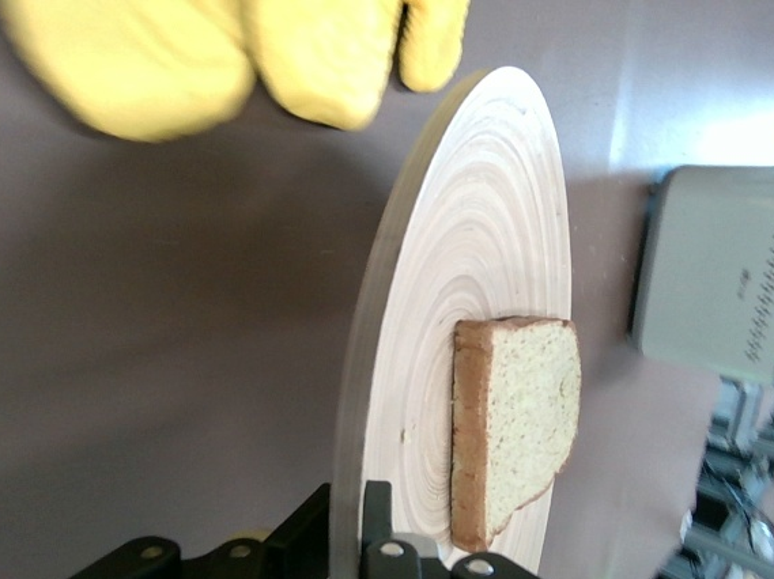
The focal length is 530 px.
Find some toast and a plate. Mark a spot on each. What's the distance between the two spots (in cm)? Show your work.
Toast: at (527, 408), depth ~ 27.9 cm
Plate: at (486, 260), depth ~ 25.4 cm
Gap in the image plane ~ 8.0 cm
Depth gap = 27.9 - 25.4 = 2.5 cm
Distance = sqrt(gap in the image plane**2 + depth gap**2) = sqrt(8.0**2 + 2.5**2) = 8.4 cm
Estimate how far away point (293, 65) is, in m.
0.231
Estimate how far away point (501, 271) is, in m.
0.266
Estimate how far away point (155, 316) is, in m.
0.240
